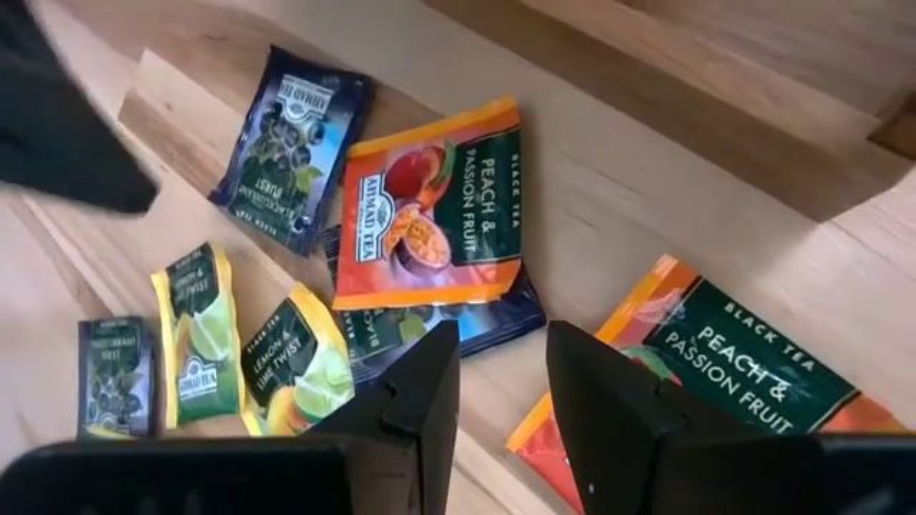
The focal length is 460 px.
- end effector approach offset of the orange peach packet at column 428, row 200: 5.9 centimetres
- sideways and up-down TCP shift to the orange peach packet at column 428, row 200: left: 2.4 centimetres, up: 1.9 centimetres
